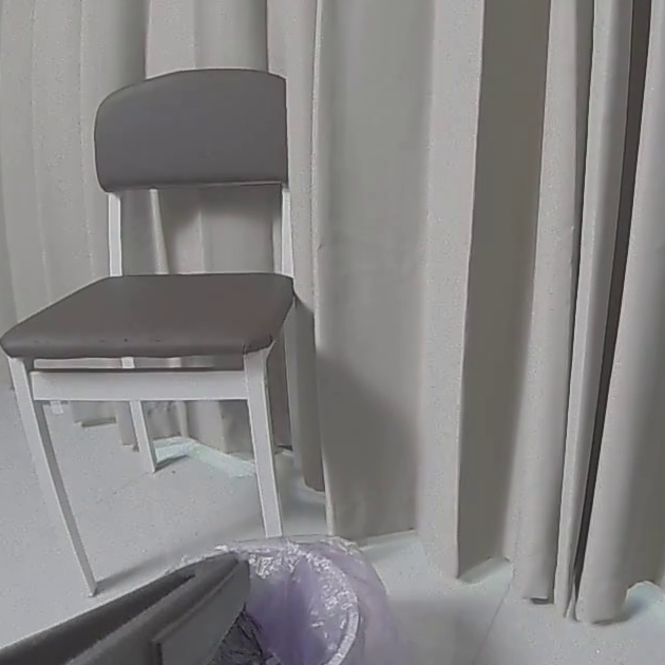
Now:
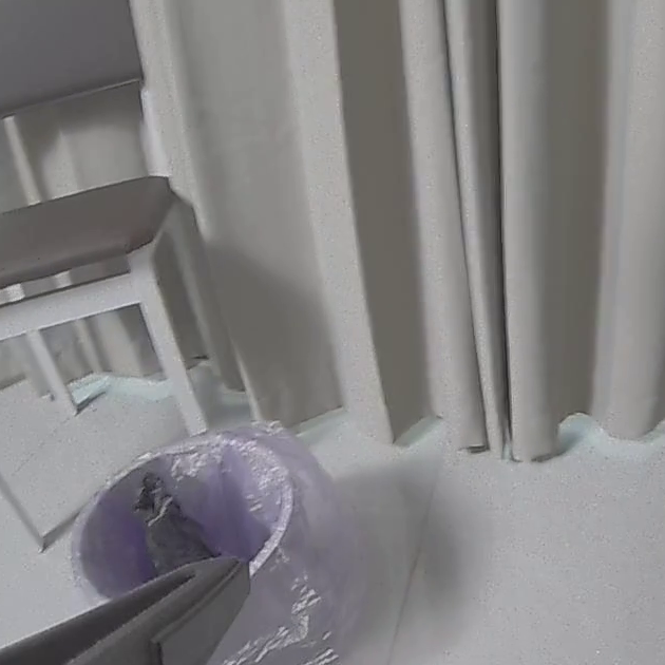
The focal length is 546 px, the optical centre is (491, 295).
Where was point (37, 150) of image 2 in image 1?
[173, 224]
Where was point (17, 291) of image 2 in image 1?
[129, 362]
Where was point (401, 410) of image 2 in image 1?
[472, 546]
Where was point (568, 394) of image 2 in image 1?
[641, 563]
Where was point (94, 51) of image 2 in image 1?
[244, 149]
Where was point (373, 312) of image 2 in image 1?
[464, 451]
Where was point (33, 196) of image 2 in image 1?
[161, 267]
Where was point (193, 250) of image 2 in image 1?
[302, 354]
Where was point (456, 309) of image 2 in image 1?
[546, 464]
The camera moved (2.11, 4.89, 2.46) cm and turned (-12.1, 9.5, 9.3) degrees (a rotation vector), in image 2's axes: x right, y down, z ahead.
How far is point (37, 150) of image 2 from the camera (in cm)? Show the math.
Same point in image 1: (173, 224)
Lens distortion: too large to triangulate
Depth ~ 81.3 cm
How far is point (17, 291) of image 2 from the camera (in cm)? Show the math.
Same point in image 1: (129, 362)
Lens distortion: too large to triangulate
Depth ~ 54.0 cm
